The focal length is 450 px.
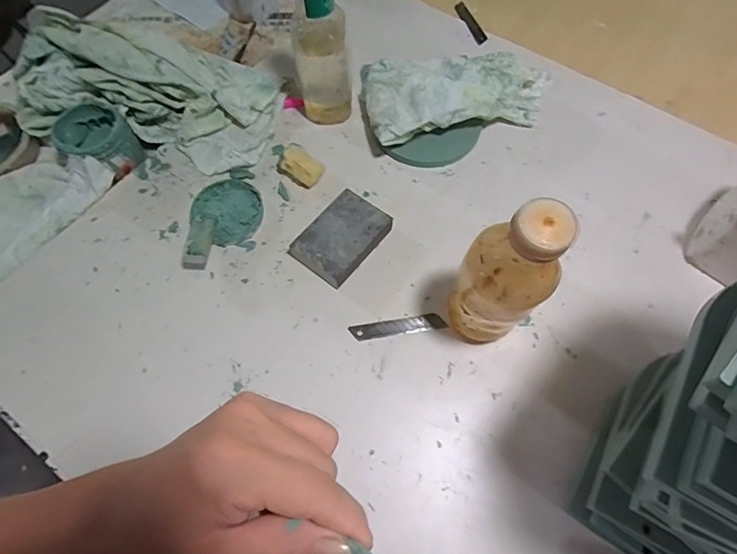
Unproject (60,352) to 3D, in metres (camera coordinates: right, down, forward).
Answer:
(-0.330, 0.081, 0.480)

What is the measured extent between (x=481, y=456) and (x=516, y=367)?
9.5 cm

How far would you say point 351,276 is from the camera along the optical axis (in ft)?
1.635

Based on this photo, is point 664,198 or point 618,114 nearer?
point 664,198

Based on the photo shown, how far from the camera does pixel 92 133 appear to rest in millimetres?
566

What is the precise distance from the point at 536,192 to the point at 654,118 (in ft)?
0.663

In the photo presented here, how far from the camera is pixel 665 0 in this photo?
678 millimetres

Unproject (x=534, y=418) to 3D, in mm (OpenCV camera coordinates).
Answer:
(162, 138, 436)

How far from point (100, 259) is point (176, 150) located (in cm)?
16.3

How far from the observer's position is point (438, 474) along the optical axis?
0.421m

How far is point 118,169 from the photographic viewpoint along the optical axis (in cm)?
54.4

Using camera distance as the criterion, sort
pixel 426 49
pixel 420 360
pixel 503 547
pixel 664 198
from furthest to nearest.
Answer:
pixel 426 49 > pixel 664 198 > pixel 420 360 > pixel 503 547

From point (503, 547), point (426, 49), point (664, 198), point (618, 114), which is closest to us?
point (503, 547)

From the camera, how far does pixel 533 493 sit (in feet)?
1.340

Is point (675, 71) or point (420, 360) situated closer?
point (420, 360)

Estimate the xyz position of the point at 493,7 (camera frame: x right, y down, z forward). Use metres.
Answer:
(0.191, -0.413, 0.688)

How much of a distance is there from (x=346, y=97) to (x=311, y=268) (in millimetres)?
222

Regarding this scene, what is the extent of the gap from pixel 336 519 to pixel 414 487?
25.4 cm

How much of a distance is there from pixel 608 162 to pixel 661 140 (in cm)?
8.1

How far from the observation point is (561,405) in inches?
17.33

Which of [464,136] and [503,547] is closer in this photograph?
[503,547]

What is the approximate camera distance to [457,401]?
0.447 meters

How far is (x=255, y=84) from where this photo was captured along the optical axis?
1.970 ft
